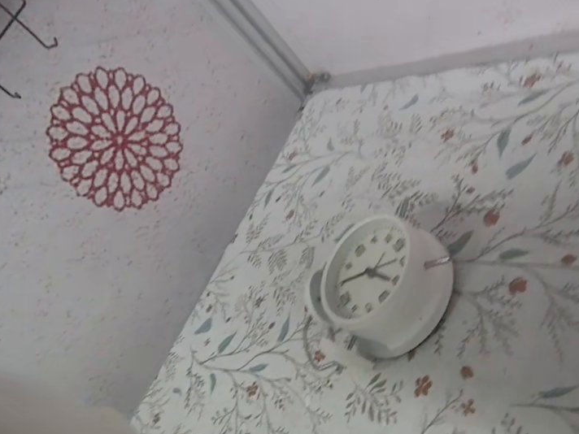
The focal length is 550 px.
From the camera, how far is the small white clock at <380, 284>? approximately 46.3 cm
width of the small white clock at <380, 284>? approximately 12.5 cm
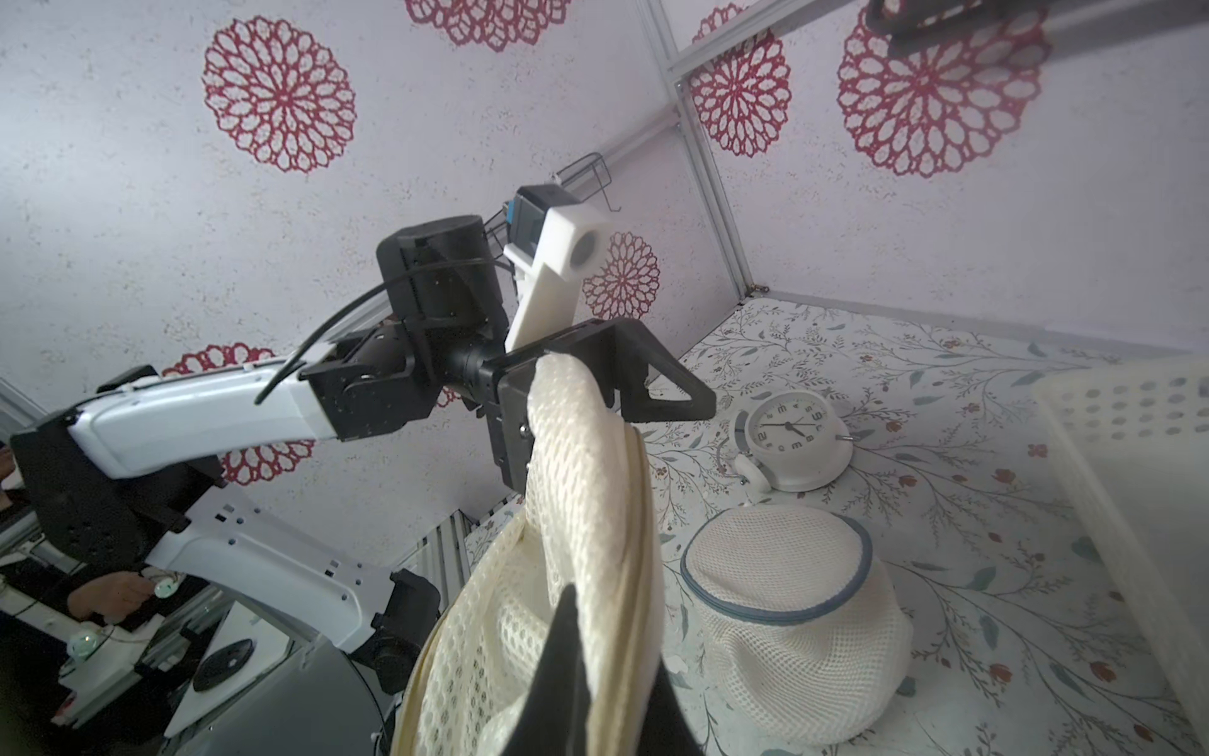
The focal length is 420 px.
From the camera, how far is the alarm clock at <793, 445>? approximately 48.7 cm
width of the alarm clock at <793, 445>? approximately 12.9 cm
